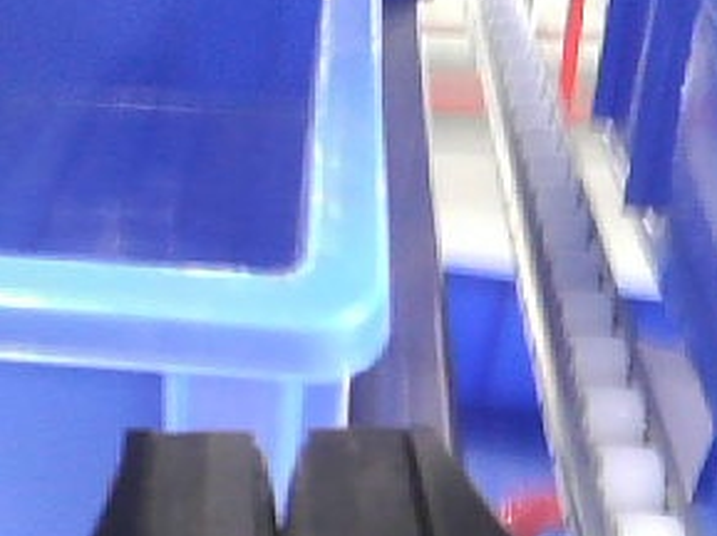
The z-distance from the camera to the surface at 239,385 is 0.26 m.
The z-distance from the camera to the surface at 594,259 is 0.62 m.
The z-distance from the camera to the surface at 45,428 is 0.28 m.
The z-distance from the camera to the surface at 60,447 is 0.28 m.
The z-distance from the camera to the surface at 559,98 is 0.79 m.
The z-distance from the camera to the surface at 199,236 is 0.58 m.
A string stretched from the surface at 85,214 to the surface at 45,428 would measure 0.33 m.
